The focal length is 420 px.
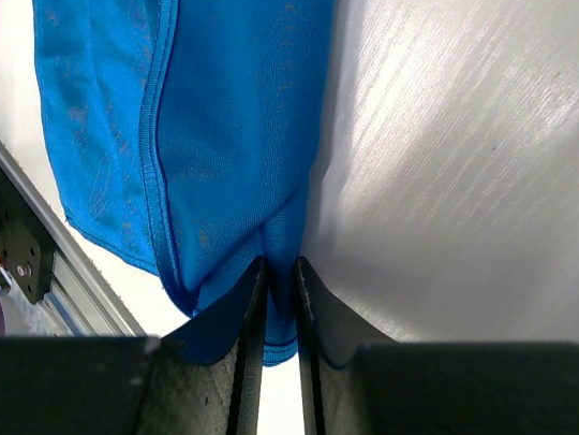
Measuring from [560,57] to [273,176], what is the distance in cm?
7.9

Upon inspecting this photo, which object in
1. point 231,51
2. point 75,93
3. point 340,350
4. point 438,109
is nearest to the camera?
point 340,350

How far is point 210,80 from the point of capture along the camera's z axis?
0.139 metres

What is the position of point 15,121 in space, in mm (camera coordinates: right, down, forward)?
(-186, -65, 280)

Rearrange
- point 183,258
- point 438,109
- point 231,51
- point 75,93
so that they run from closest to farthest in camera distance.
point 438,109
point 231,51
point 183,258
point 75,93

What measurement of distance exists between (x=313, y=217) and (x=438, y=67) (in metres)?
0.061

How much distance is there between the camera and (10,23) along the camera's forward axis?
248 mm

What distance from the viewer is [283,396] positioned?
0.584ft

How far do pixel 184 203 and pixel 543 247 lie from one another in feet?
0.375

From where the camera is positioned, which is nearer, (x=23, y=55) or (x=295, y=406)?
(x=295, y=406)

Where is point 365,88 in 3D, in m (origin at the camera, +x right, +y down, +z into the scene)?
(0.022, -0.037, 0.120)

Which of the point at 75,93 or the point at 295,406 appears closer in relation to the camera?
the point at 295,406

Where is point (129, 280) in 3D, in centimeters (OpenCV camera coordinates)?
(-9.1, 3.6, 23.7)

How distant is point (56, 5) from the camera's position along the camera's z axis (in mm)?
190

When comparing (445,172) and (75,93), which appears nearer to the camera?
(445,172)

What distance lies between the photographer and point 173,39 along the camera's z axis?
0.140 metres

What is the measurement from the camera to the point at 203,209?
15.2 centimetres

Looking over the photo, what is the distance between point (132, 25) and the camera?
0.160 m

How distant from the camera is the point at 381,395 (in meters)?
0.033

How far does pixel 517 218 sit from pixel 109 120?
0.540 feet

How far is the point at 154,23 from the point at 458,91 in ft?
0.349

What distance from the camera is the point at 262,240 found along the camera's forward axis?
0.470 ft

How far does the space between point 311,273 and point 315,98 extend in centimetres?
5.2
